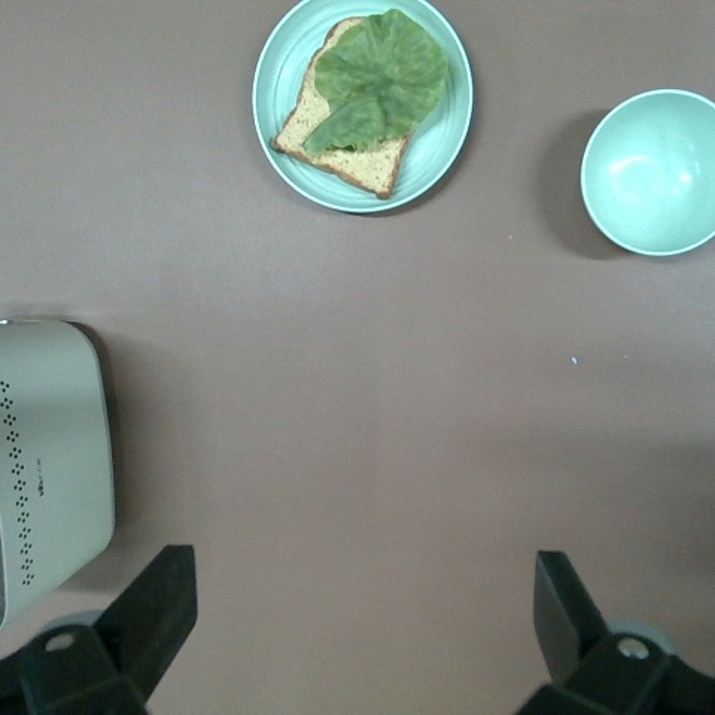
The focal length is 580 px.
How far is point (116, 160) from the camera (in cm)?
55.7
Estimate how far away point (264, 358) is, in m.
0.574
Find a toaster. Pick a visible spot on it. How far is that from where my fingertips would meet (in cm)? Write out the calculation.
Where the fingertips would meet: pixel (366, 582), depth ≈ 16.4 cm
Toaster: pixel (15, 425), depth ≈ 44.8 cm
Ahead = object depth - fingertip depth = 44.8 - 16.4 = 28.4 cm
Right of the fingertips ≈ -29.2 cm
Down from the fingertips ≈ -1.4 cm
Total distance = sqrt(ahead^2 + right^2 + down^2) = sqrt(28.4^2 + (-29.2)^2 + (-1.4)^2) = 40.8 cm
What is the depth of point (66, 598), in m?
0.623
